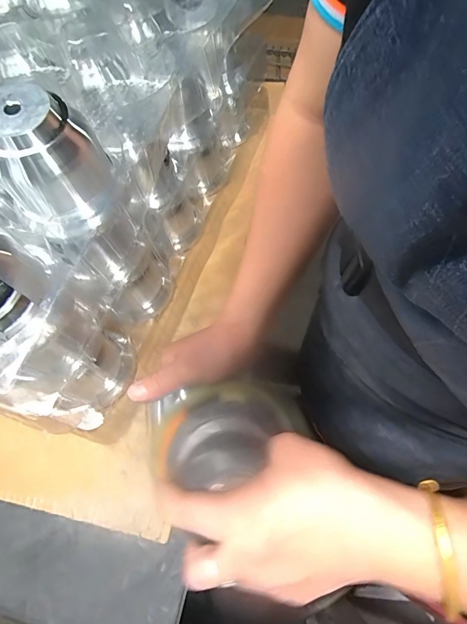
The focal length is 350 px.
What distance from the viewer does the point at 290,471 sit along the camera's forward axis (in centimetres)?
20.6

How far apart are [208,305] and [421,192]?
33.3cm

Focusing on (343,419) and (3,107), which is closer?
(3,107)

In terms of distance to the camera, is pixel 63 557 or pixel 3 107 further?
pixel 63 557

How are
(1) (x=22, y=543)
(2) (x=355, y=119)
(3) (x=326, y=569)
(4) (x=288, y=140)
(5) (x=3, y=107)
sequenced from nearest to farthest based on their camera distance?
1. (2) (x=355, y=119)
2. (3) (x=326, y=569)
3. (5) (x=3, y=107)
4. (4) (x=288, y=140)
5. (1) (x=22, y=543)

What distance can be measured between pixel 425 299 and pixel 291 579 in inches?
6.37

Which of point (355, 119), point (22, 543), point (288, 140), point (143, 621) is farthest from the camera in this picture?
point (22, 543)

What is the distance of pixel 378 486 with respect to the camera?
188mm

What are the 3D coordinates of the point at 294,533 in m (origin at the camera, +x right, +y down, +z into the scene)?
(0.033, 0.116, 0.187)

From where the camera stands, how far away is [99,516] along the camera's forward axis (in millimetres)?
347

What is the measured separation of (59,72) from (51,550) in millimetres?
502

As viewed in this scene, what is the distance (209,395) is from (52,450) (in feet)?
0.649

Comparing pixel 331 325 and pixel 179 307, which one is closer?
pixel 331 325

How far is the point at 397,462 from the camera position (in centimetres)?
42.8

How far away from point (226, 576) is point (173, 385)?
0.437ft

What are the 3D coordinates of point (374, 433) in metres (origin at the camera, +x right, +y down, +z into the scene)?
(0.176, 0.150, 0.435)

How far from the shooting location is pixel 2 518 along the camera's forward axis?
36.3 centimetres

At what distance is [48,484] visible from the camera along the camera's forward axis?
1.196ft

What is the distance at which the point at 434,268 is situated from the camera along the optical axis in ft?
0.467

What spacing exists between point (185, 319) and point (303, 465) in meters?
0.260

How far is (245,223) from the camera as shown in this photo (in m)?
0.495

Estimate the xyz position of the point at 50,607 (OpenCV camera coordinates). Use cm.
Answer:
(-15.9, 25.9, 32.3)

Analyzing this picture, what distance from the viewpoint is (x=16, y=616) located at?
1.067 ft
